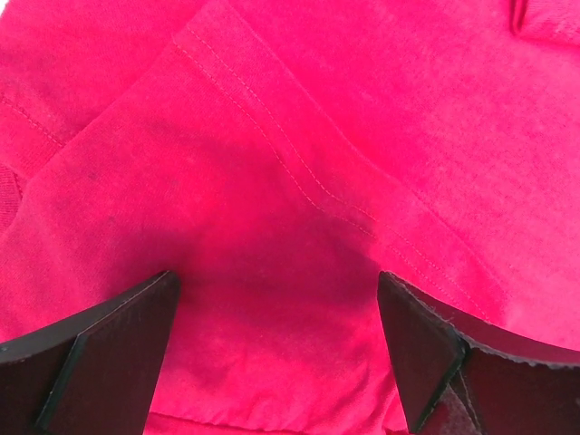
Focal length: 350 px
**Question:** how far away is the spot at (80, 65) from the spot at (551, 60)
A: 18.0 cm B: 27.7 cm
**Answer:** A: 18.0 cm

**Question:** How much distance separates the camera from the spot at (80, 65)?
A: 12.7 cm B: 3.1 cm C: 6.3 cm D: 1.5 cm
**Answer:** A: 12.7 cm

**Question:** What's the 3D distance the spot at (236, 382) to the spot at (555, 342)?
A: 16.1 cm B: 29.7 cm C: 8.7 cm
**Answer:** A: 16.1 cm

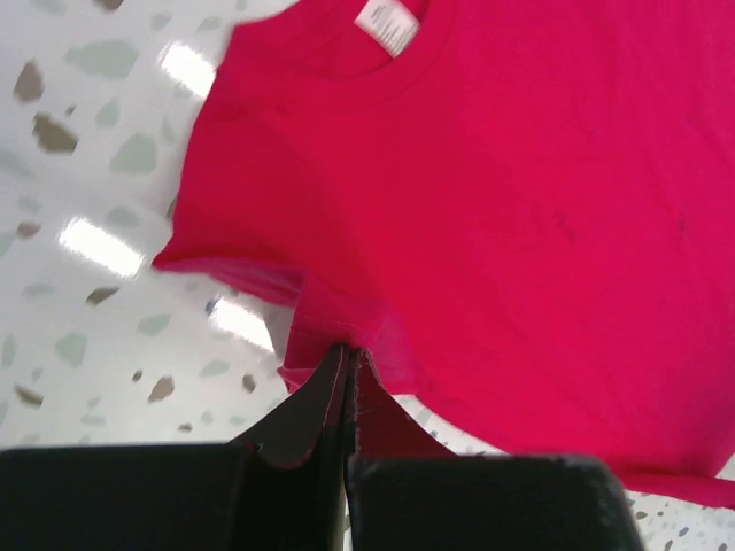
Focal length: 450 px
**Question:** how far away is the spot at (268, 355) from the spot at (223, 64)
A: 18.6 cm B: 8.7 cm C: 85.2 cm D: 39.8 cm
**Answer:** A: 18.6 cm

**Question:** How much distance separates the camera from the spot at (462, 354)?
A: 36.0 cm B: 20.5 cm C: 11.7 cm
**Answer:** A: 36.0 cm

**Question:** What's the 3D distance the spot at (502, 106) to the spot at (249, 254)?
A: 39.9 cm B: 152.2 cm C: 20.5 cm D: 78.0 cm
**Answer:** C: 20.5 cm

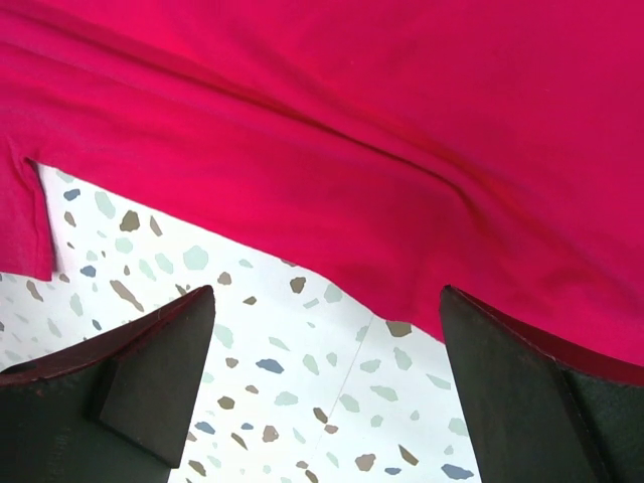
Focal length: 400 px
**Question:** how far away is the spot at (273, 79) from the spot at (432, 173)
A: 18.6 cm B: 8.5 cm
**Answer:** B: 8.5 cm

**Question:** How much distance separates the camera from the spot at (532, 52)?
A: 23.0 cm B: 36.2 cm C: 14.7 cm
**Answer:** C: 14.7 cm

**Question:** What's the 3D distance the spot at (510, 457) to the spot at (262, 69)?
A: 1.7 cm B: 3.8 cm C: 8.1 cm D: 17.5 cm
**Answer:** D: 17.5 cm

